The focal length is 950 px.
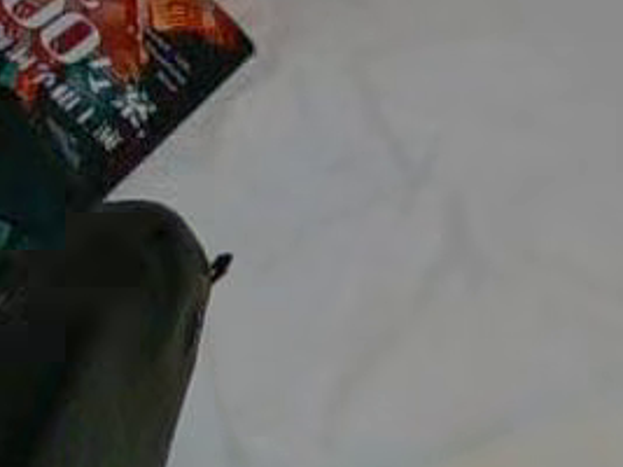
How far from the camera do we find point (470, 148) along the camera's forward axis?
369mm

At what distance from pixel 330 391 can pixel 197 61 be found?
0.586ft

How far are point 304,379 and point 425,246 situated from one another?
6.8cm

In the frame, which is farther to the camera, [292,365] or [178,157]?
[178,157]

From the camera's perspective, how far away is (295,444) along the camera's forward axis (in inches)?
10.78

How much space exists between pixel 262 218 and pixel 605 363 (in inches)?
5.17

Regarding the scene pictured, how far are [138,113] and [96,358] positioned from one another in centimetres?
31.7

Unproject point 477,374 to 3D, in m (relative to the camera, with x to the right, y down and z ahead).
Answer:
(0.049, 0.042, 0.284)

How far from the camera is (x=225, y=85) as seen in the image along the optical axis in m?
0.415

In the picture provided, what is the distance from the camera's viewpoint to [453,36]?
0.435 meters

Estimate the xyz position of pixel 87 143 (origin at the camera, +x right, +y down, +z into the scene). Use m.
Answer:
(-0.082, -0.034, 0.367)

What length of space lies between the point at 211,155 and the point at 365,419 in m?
0.141

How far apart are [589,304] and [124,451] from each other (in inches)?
9.51

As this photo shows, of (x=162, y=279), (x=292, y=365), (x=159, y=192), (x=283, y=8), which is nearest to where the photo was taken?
(x=162, y=279)

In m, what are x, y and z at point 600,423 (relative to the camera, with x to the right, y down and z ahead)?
(0.082, 0.054, 0.266)

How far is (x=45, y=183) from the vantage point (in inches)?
13.90

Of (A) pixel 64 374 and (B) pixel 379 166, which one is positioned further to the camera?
(B) pixel 379 166

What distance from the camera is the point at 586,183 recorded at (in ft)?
1.137

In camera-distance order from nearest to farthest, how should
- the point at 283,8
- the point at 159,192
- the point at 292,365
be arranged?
1. the point at 292,365
2. the point at 159,192
3. the point at 283,8

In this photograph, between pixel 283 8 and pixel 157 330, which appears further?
pixel 283 8

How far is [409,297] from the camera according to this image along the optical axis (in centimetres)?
31.1

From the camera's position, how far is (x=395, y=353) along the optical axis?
294 millimetres

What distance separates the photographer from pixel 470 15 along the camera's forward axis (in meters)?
0.450
